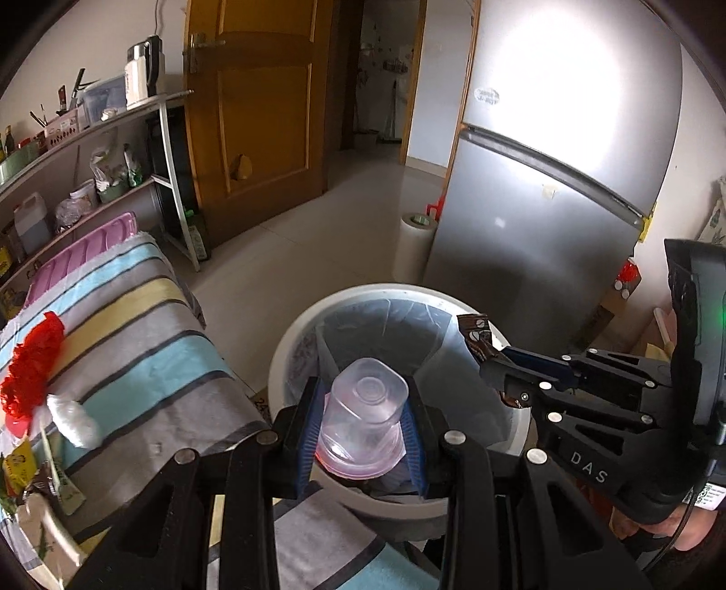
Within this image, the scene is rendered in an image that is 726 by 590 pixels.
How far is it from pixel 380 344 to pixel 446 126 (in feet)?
7.52

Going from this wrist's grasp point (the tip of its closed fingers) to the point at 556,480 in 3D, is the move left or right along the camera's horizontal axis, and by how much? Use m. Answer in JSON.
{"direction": "right", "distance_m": 0.053}

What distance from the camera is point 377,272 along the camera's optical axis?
3.632 feet

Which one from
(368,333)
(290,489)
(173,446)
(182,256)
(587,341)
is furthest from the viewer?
(182,256)

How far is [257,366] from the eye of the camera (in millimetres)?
765

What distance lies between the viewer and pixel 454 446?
71mm

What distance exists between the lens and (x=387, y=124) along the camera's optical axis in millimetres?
2942

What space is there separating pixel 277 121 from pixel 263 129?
9.0 centimetres

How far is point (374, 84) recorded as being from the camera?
2403 millimetres

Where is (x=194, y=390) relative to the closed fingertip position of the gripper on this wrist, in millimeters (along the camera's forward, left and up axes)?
(34, 114, -19)

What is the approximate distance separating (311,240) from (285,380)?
108.5 centimetres

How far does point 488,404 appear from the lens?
0.28m

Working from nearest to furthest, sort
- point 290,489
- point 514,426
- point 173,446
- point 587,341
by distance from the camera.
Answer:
point 290,489, point 173,446, point 514,426, point 587,341

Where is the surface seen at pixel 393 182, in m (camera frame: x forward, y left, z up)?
(1.897, -0.254, 0.960)

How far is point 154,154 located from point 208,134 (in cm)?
27.9

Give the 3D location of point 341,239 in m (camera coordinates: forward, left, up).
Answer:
(1.256, 0.082, 0.333)

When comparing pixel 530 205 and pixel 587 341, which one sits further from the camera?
pixel 587 341

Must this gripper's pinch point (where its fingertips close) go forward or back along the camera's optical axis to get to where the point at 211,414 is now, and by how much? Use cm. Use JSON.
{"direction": "forward", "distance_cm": 2.5}

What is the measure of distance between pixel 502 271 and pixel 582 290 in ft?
0.72

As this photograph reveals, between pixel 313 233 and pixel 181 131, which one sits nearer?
pixel 181 131

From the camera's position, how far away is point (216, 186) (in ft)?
3.26

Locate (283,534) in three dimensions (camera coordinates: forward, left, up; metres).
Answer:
(0.110, 0.041, -0.119)

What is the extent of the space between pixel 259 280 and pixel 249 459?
102.9 cm

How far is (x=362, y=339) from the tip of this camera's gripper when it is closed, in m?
0.22

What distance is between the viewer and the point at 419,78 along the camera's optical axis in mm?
1676

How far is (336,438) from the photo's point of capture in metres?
0.12
